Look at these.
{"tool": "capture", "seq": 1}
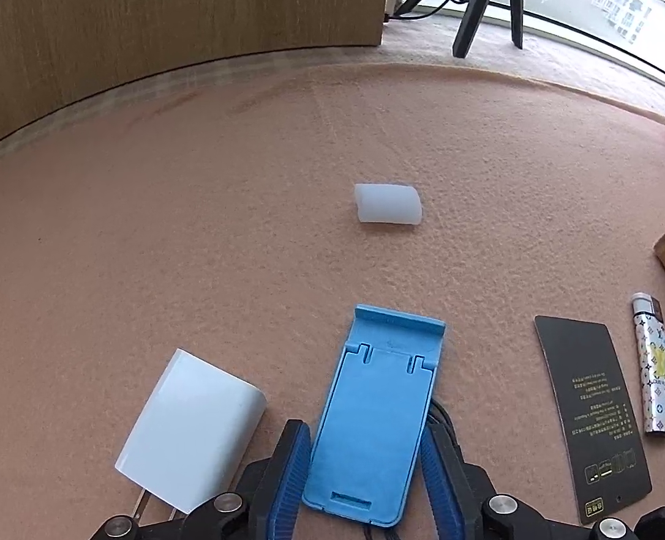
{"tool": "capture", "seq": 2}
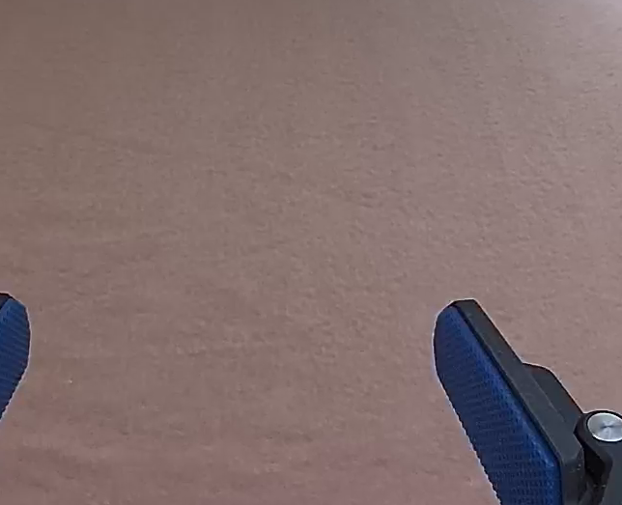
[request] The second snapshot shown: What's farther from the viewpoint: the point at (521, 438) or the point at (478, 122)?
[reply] point at (478, 122)
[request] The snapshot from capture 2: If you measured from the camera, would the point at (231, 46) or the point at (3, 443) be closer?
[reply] point at (3, 443)
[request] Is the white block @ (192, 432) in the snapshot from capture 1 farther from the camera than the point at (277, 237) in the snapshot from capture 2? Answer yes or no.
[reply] No
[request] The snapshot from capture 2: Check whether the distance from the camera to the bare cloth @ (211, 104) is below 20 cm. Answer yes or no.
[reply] No
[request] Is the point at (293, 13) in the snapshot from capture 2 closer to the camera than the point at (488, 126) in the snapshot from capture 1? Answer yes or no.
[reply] No
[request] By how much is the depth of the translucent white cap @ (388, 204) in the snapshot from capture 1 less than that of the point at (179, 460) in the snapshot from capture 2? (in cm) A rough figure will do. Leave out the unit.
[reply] 4
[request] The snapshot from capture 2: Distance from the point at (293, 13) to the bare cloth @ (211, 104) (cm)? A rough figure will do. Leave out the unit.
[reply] 8
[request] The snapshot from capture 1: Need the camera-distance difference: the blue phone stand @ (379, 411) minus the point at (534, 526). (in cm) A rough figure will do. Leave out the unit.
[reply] 7
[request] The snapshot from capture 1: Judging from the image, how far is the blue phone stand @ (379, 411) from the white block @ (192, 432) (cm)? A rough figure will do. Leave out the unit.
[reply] 6
